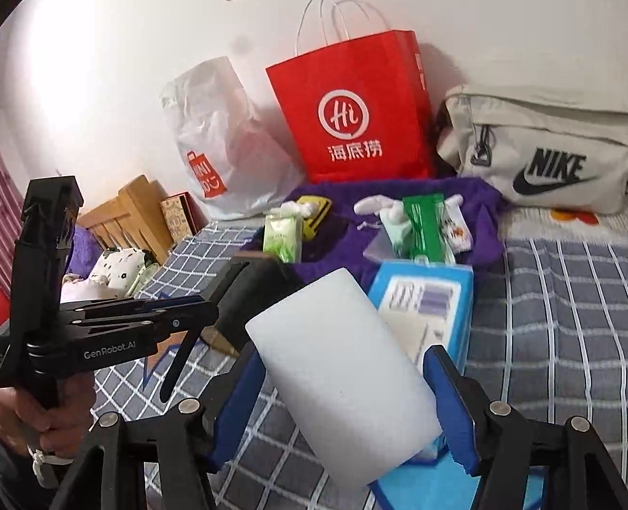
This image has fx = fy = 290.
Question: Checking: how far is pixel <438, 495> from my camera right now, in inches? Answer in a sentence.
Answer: The range from the camera to pixel <438, 495> is 5.6 in.

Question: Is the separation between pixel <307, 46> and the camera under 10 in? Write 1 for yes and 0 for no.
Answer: 0

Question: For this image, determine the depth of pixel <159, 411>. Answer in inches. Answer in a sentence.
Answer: From where the picture was taken, pixel <159, 411> is about 11.4 in away.

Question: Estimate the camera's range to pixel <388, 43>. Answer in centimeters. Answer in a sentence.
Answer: The z-distance from the camera to pixel <388, 43> is 32.3 cm.

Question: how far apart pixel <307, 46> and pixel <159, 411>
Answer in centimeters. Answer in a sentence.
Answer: The vector from pixel <307, 46> to pixel <159, 411> has a length of 64.6 cm.

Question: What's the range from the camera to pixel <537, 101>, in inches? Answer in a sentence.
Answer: In camera coordinates, pixel <537, 101> has a depth of 10.8 in.

